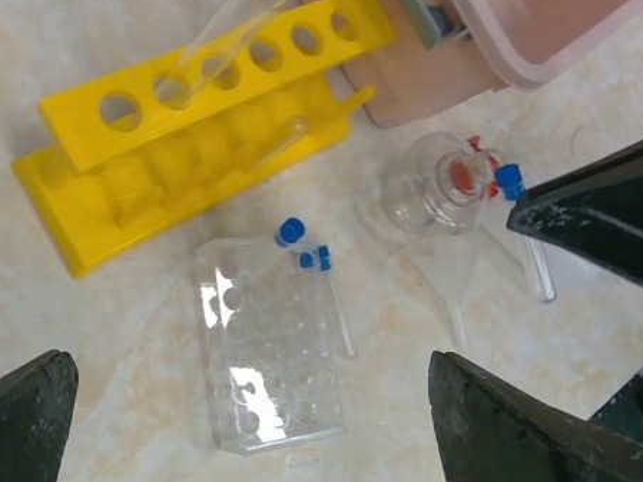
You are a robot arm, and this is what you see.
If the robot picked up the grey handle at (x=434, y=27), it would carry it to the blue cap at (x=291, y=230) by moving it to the left in the frame.
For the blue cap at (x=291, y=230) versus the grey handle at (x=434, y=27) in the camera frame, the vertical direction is down.
